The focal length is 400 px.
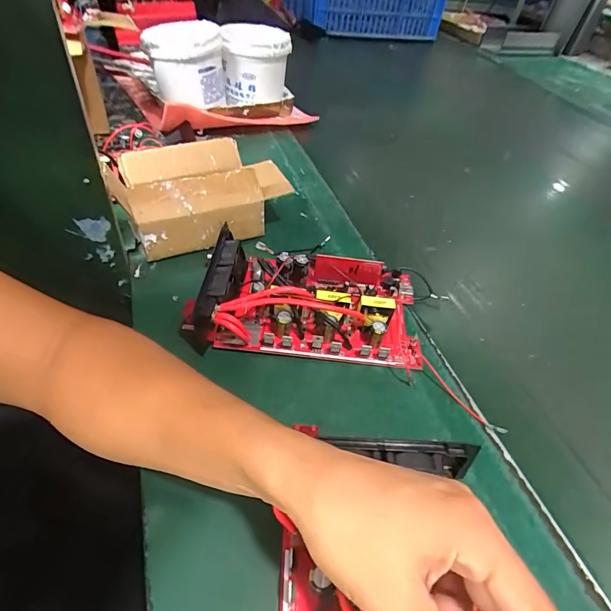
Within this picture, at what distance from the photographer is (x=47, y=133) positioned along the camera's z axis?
282 millimetres

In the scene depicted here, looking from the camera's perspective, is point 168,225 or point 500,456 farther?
point 168,225

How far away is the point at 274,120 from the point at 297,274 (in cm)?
42.9

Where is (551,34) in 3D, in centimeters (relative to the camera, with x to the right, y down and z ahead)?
(83.7, -92.4, 135.0)

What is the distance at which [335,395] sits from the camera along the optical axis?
37.0 cm

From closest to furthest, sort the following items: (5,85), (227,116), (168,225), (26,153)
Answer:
(5,85)
(26,153)
(168,225)
(227,116)

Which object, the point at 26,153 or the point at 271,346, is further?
the point at 271,346

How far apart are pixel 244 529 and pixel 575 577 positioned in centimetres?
23.1

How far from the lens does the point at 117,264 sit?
0.390 meters

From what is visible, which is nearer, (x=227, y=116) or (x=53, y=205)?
(x=53, y=205)

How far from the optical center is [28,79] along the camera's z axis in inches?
10.11

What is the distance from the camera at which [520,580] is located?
0.163 m

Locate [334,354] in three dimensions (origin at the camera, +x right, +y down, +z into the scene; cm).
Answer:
(2.8, 4.7, 37.7)

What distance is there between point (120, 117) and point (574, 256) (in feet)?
4.494

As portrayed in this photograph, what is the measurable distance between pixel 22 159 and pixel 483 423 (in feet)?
1.407

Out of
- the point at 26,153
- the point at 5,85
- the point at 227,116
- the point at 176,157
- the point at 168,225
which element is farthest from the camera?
the point at 227,116

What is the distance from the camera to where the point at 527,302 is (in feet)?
5.185

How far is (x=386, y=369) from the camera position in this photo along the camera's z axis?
37.7 centimetres

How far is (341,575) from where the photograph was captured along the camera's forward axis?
0.173 meters

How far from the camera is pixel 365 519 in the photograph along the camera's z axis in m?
0.174

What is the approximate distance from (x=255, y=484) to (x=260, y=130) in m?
0.627

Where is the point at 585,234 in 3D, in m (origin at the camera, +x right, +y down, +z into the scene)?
(0.862, -0.217, 1.219)

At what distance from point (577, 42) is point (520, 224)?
69.5cm
